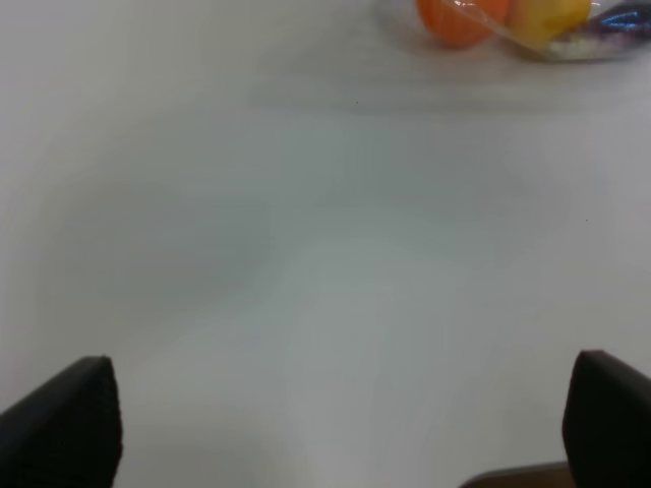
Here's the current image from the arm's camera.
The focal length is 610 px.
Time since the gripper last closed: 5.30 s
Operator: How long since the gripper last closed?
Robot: 5.30 s
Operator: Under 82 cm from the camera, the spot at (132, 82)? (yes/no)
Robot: yes
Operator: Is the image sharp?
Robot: No, it looks rather soft and slightly blurry.
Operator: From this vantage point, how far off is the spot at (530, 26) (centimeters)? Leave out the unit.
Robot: 51.4
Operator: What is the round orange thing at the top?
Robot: It looks like an orange fruit or a toy version of one, partly cut off by the photo's edge.
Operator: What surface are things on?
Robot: They are on a plain, pale grey or white surface.
